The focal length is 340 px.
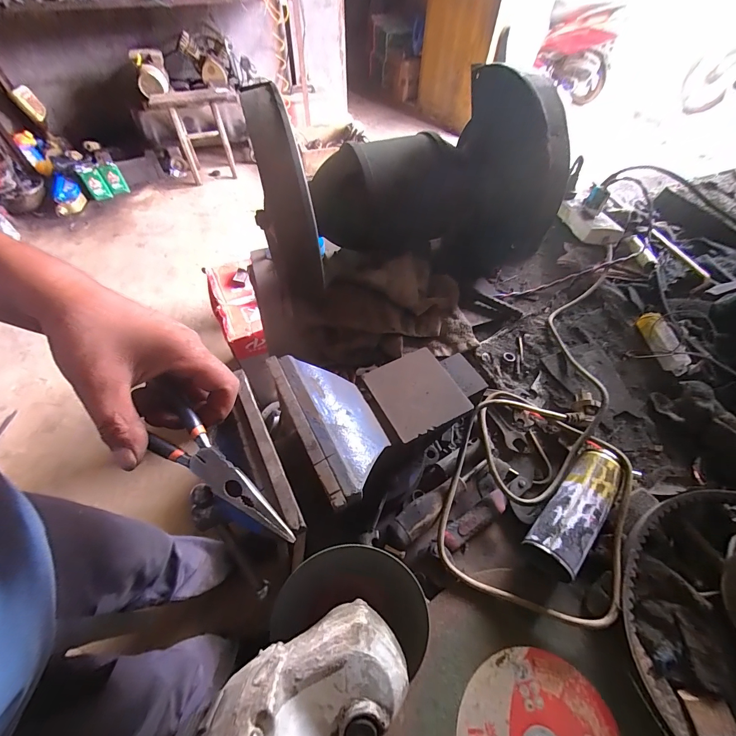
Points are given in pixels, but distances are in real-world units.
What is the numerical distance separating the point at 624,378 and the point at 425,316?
0.317 meters

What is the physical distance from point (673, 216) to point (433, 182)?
62.0cm

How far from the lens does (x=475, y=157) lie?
18.91 inches

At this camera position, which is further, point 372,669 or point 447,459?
point 447,459

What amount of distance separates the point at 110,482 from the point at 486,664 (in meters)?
1.411

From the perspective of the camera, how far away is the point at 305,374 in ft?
1.024

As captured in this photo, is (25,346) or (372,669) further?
(25,346)

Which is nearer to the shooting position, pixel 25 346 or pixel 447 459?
pixel 447 459

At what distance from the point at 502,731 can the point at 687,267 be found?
31.35 inches

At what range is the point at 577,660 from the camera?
12.84 inches

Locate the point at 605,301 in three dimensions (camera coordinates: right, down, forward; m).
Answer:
(0.419, -0.118, 0.593)

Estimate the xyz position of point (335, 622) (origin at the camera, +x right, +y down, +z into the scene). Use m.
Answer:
(-0.018, 0.138, 0.183)

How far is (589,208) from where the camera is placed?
683 millimetres

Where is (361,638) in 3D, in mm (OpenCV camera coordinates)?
(-3, 139, 173)

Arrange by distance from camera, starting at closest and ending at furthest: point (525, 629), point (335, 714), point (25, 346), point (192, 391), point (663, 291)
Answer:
point (335, 714)
point (192, 391)
point (525, 629)
point (663, 291)
point (25, 346)

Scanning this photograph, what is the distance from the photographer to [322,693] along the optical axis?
6.38 inches

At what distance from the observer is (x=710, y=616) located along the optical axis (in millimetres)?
336

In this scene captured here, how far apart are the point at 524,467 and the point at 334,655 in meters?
0.346

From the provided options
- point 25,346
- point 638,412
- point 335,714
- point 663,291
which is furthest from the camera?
point 25,346

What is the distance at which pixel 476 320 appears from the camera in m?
0.558

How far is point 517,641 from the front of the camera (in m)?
0.329

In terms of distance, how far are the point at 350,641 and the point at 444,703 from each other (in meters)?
0.224

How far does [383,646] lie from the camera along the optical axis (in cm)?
17.7
